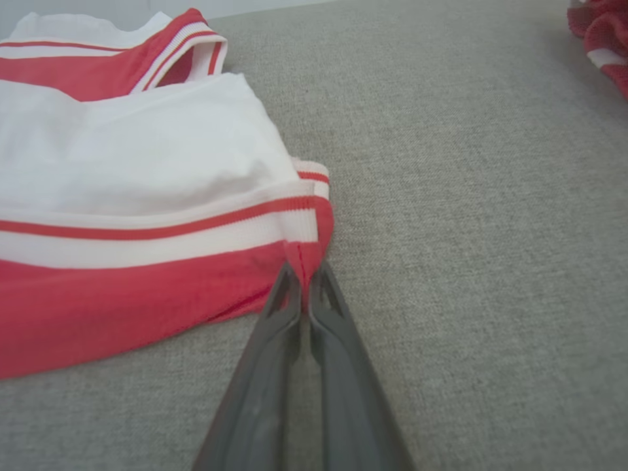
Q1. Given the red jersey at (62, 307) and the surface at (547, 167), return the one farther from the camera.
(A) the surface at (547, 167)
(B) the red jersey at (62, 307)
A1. A

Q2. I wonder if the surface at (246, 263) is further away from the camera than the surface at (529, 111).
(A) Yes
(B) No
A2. B

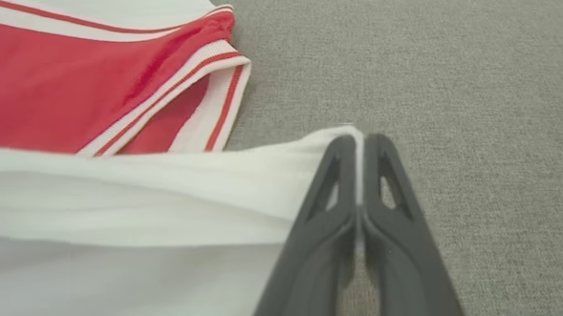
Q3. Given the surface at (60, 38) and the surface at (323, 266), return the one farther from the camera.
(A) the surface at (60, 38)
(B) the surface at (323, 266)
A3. A

